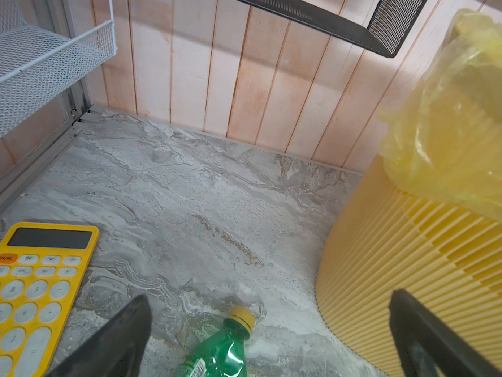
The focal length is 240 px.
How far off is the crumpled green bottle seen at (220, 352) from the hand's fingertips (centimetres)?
19.2 centimeters
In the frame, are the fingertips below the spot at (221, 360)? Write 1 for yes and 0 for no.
0
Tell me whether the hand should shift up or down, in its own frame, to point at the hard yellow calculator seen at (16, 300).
down
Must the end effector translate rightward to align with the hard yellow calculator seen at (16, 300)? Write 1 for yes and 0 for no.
0
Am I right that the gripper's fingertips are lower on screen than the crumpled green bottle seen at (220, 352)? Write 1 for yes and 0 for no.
0
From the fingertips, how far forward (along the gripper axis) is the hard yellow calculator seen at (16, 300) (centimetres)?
9.6 centimeters
